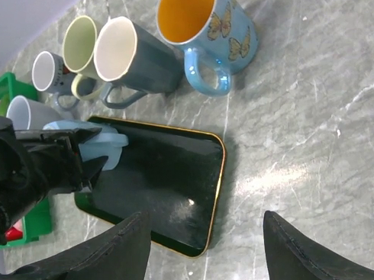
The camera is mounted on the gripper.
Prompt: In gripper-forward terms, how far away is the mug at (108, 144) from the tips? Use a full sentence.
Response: Only counting the approach direction, the mug at (108, 144) is forward of the fingertip plane by 0.275 meters.

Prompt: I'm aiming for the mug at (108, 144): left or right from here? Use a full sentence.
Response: Relative to my fingers, the mug at (108, 144) is on my left.

